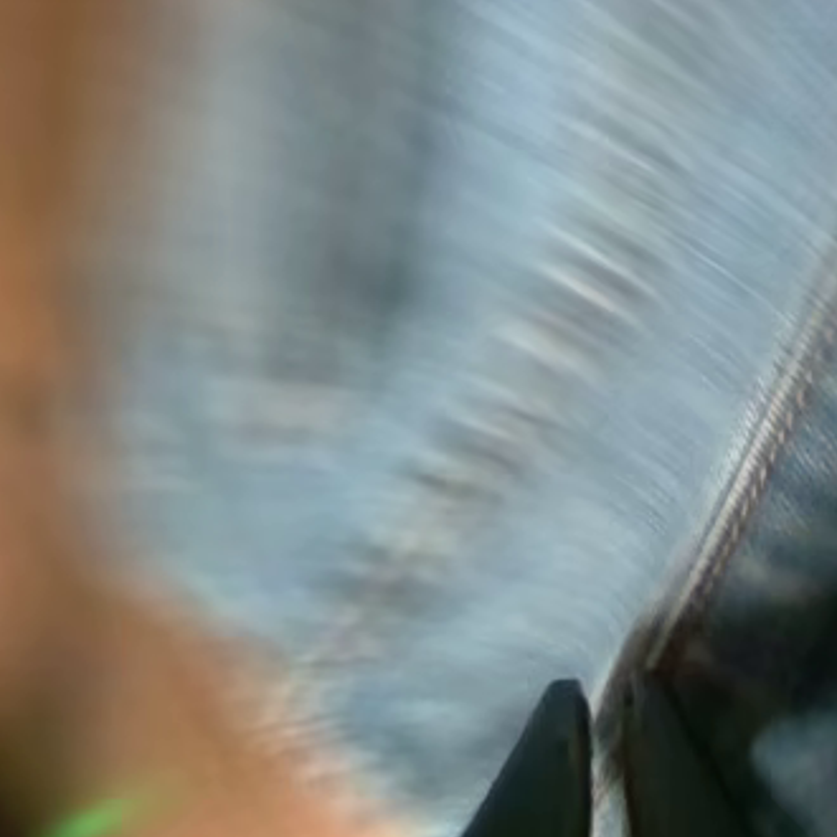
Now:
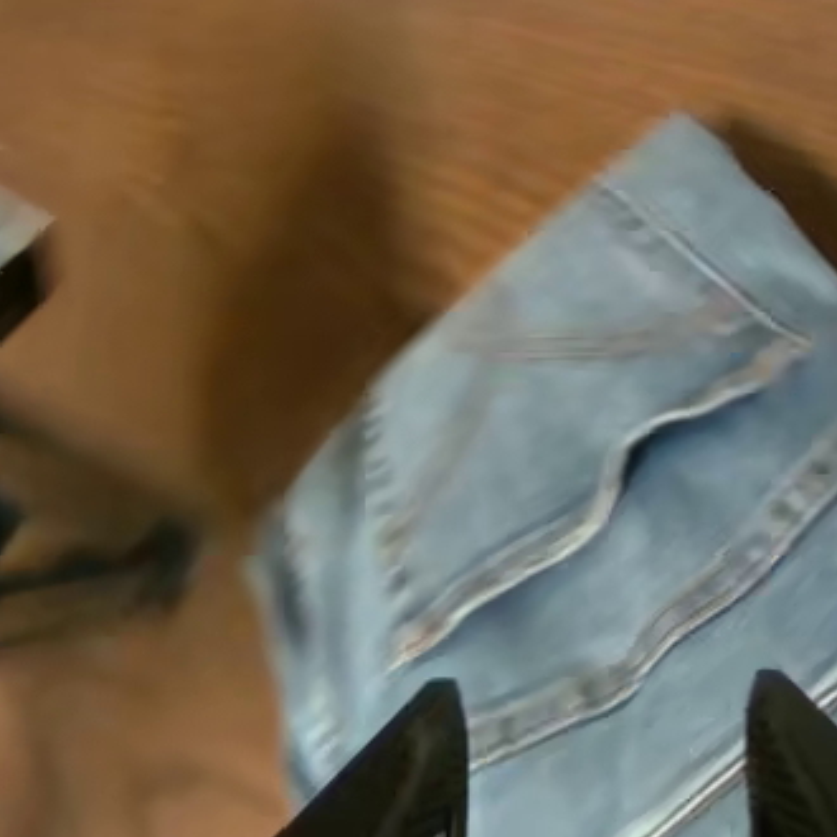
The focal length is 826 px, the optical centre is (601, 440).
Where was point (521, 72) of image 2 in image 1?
out of view
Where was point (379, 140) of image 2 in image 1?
out of view
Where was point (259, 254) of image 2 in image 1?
out of view
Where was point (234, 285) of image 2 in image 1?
out of view
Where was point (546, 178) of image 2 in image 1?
out of view
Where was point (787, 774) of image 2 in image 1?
on the gripper
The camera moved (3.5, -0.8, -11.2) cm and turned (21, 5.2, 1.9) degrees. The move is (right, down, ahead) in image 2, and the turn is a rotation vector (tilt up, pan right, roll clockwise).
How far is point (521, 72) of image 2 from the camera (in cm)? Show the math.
Match in image 1: out of view, so can't triangulate
Depth by eye ≈ 34.8 cm
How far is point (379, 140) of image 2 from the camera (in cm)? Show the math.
Match in image 1: out of view, so can't triangulate
Depth by eye ≈ 36.9 cm
